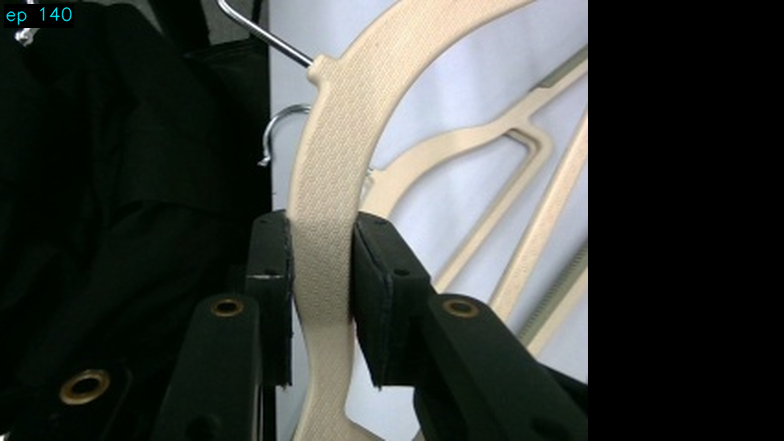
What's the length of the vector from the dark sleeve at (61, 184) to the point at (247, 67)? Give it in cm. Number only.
18.5
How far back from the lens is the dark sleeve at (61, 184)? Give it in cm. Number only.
31.0
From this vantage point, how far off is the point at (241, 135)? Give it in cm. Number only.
33.8
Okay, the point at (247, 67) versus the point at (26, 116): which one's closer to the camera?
point at (26, 116)
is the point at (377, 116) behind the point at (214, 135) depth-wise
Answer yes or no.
no
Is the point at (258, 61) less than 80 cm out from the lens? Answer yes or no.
yes
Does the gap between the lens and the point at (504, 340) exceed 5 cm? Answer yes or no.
yes
